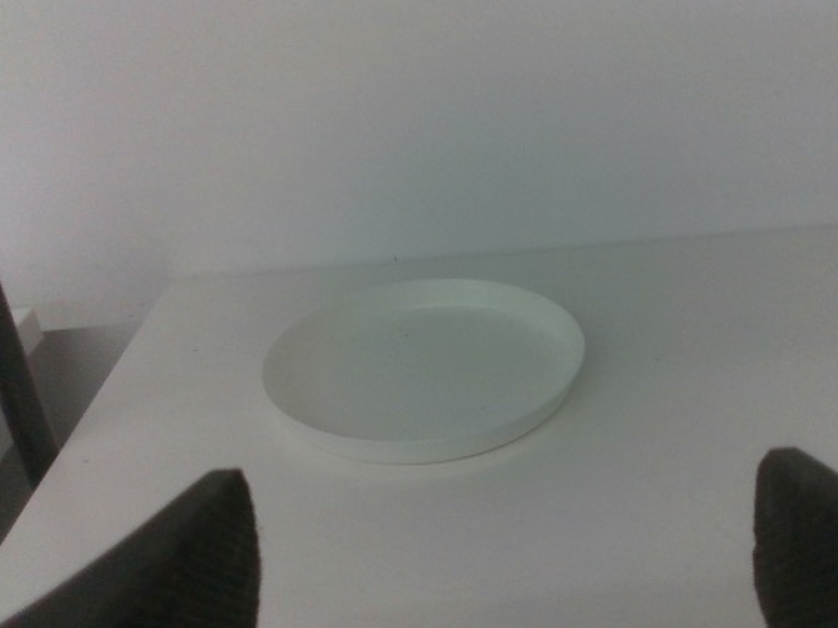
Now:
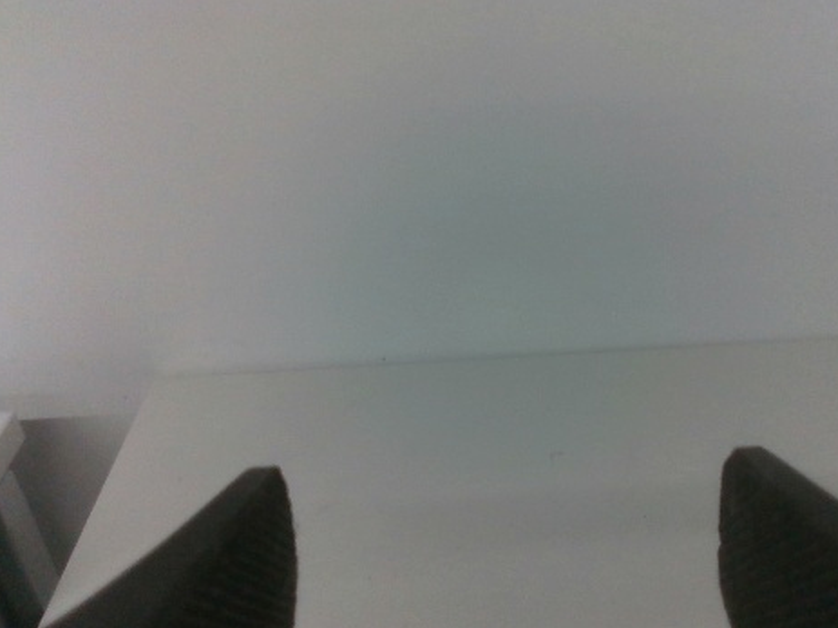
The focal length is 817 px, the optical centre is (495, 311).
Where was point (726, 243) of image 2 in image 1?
[719, 119]
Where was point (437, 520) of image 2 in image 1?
[440, 365]
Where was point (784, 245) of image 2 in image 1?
[777, 119]
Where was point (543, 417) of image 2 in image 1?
[545, 290]
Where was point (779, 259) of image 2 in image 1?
[773, 135]
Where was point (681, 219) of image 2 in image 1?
[673, 95]
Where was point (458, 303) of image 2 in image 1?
[457, 193]
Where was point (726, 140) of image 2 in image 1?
[712, 8]
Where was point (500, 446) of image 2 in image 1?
[502, 311]
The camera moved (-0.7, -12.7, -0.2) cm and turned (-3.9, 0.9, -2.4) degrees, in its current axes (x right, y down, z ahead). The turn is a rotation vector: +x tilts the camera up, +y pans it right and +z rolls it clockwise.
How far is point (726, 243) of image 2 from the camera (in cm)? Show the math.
In image 1: (719, 119)
Lens distortion: small
With the camera's turn undone = (719, 119) rotated by (3.9, -0.9, 2.4) degrees = (718, 70)
Parallax in y = 70 − 243 = -173 px
Pixels from centre = 70 − 311 = -241 px
Depth = (focal length × move down − pixels from centre × move ahead) / parallax = (817 × (-12.7) − (-241) × (-0.2)) / (-173) = (-10375.9 − 48.2) / (-173) = -10424.1 / (-173) = 60.3 cm
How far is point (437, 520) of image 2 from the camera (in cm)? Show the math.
In image 1: (440, 365)
Lens distortion: small
With the camera's turn undone = (440, 365) rotated by (3.9, -0.9, 2.4) degrees = (426, 307)
Parallax in y = 307 − 520 = -213 px
Pixels from centre = 307 − 311 = -4 px
Depth = (focal length × move down − pixels from centre × move ahead) / parallax = (817 × (-12.7) − (-4) × (-0.2)) / (-213) = (-10375.9 − 0.8) / (-213) = -10376.7 / (-213) = 48.7 cm
